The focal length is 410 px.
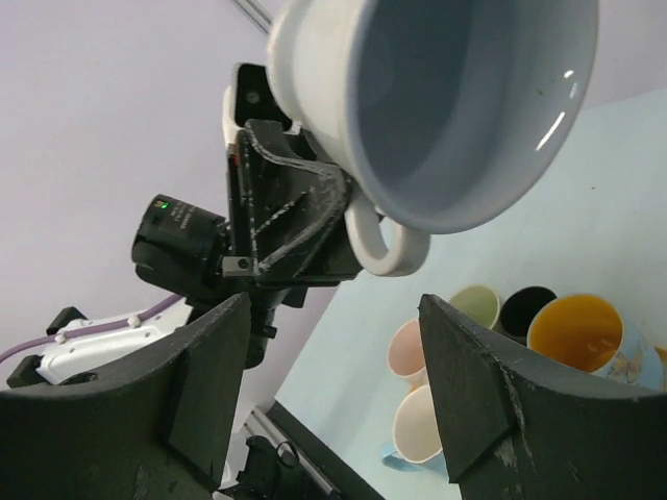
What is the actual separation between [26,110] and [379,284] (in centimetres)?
73.2

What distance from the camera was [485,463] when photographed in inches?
3.28

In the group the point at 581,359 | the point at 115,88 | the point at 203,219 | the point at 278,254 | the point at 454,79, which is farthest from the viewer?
the point at 115,88

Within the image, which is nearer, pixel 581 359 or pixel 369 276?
pixel 581 359

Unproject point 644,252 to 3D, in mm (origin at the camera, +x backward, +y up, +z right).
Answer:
(-468, 1, 356)

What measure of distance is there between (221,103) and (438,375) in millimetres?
878

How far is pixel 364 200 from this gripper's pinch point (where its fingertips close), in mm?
41

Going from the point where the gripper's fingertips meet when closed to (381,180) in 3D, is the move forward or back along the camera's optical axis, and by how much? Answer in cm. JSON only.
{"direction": "back", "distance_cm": 2.6}

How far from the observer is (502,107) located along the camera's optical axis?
0.450ft

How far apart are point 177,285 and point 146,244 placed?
0.037 meters

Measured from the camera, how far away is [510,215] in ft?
2.221

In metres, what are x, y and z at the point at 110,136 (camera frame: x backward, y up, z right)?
(-0.780, 0.225, -0.439)

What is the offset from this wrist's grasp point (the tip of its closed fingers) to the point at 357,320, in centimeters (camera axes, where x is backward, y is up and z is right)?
(-69.1, -12.1, 4.2)

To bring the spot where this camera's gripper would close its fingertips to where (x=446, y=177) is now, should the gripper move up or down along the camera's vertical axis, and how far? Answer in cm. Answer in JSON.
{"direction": "up", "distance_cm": 4.3}

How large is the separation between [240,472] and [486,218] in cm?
55.5

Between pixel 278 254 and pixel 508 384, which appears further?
pixel 278 254

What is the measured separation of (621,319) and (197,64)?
866 millimetres

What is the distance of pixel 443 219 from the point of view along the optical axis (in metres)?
0.127

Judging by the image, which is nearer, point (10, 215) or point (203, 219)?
point (203, 219)

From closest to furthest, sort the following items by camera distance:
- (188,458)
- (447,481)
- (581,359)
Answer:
1. (188,458)
2. (581,359)
3. (447,481)

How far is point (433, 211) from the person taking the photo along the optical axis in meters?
0.128

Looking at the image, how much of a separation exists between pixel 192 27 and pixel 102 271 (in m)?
0.530

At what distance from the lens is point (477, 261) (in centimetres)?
67.0

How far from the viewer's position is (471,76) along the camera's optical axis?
14.0 cm

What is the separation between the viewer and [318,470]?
2.169 ft

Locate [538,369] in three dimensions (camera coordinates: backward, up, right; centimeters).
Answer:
(-7.7, -2.2, 3.8)

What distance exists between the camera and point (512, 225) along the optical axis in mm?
660
